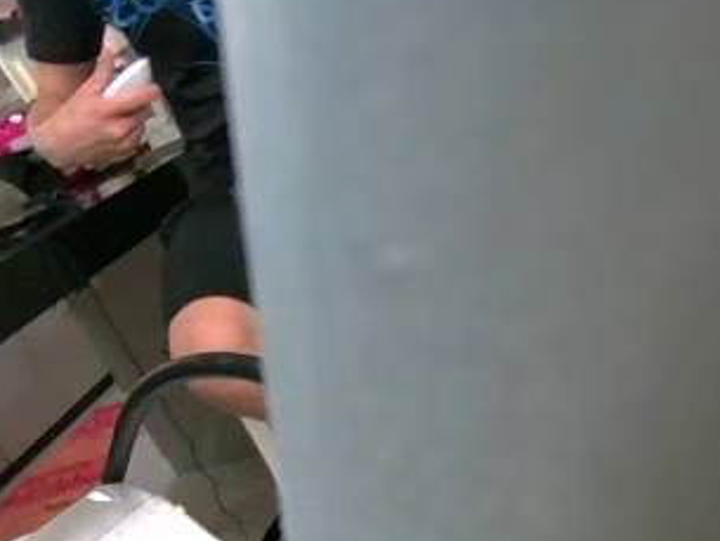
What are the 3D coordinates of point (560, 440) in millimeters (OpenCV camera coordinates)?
(10, 8, 45)

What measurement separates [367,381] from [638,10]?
0.022 metres

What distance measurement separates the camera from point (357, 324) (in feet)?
0.161

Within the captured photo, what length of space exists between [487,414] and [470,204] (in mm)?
11

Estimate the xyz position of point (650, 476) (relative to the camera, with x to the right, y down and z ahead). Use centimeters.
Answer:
(1.4, 1.0, 4.4)

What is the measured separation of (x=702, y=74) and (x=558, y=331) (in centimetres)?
1.3

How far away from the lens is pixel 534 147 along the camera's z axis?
42 mm

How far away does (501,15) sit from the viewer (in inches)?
1.62

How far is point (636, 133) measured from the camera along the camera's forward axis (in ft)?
0.130

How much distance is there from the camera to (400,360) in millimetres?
48

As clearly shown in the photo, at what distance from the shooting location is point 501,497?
0.156 feet

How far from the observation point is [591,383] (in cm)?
4.3

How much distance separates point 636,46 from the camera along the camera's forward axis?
0.128ft

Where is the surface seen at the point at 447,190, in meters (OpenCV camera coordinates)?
(0.004, -0.004, 0.044)

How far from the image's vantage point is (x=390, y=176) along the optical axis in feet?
0.150
